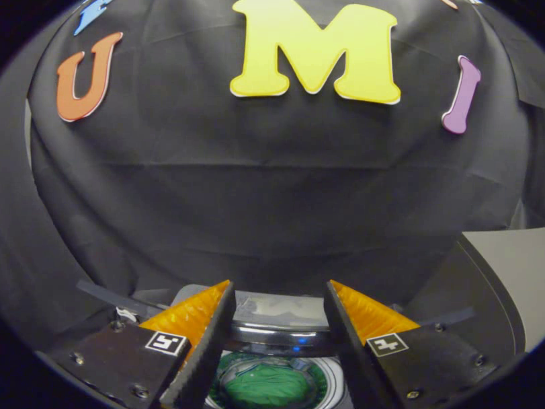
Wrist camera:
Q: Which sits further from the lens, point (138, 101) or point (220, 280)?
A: Point (220, 280)
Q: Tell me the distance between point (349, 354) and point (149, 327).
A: Approximately 3.8 inches
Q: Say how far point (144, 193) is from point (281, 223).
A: Approximately 15.4 inches
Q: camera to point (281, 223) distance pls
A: Approximately 22.4 inches
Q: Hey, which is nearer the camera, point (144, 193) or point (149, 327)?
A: Point (149, 327)
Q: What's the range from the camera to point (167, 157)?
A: Approximately 18.2 inches
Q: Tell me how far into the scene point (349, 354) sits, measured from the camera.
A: Approximately 2.8 inches
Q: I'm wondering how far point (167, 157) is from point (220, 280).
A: Approximately 20.4 inches
